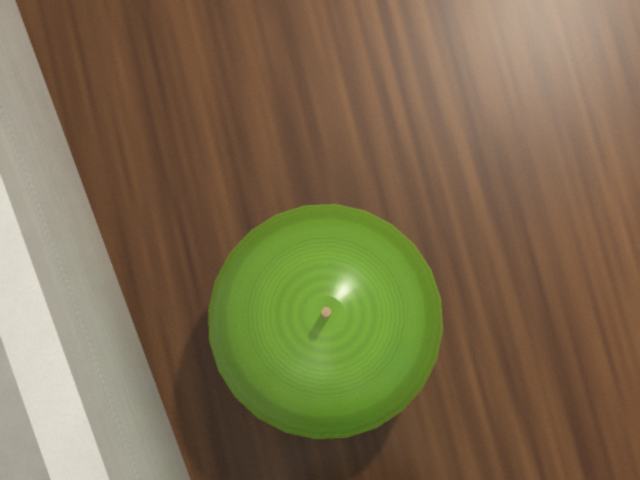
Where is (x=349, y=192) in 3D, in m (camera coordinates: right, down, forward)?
(0.010, -0.016, 0.368)

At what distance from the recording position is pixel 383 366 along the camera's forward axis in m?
0.303

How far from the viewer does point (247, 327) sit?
30.4cm

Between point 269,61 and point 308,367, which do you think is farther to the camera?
point 269,61

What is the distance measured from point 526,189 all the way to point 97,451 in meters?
0.185

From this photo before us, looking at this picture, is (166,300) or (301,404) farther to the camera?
(166,300)

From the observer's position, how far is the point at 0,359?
1.174 feet

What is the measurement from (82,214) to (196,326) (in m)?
0.052

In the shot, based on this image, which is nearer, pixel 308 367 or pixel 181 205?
pixel 308 367

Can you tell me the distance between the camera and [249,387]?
310mm

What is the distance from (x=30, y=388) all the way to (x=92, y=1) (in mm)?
177

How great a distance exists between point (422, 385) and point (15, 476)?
0.441ft

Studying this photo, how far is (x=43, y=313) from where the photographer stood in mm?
243

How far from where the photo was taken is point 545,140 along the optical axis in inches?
14.58

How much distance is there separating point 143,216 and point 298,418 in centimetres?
9.7

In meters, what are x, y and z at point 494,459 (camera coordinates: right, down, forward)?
(0.056, 0.070, 0.357)

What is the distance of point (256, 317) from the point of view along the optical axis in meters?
0.303

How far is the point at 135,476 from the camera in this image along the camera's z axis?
0.880ft

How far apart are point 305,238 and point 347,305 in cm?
2.3

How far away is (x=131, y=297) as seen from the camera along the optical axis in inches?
14.31

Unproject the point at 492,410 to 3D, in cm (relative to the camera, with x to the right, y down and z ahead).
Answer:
(5.6, 5.5, 35.9)
